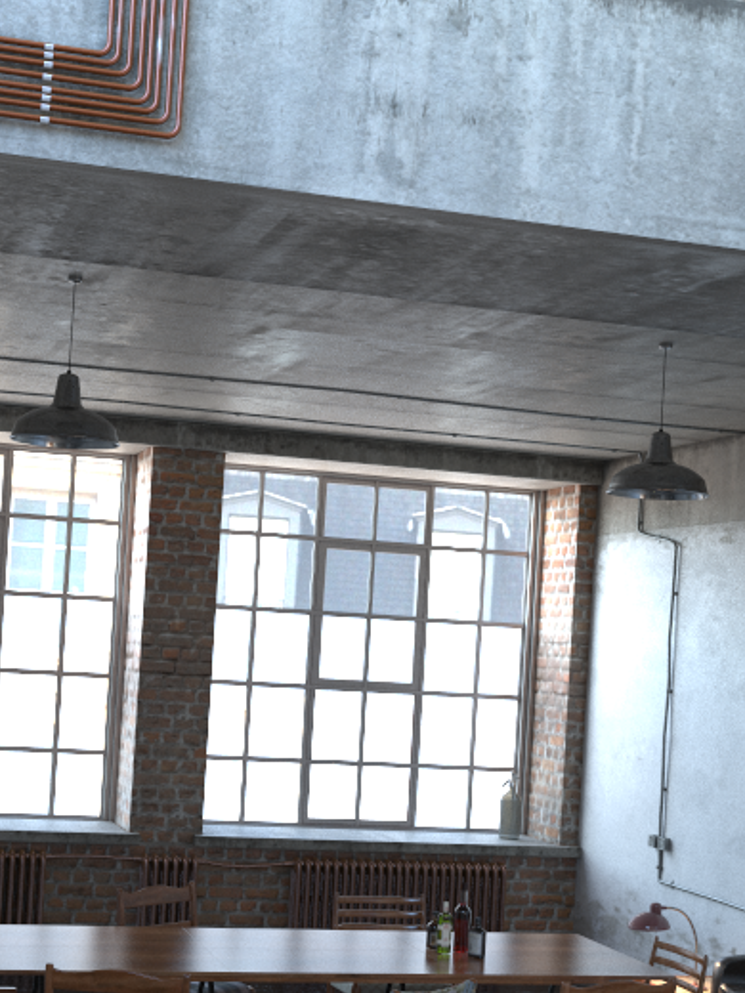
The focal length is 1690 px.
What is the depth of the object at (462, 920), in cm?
798.8
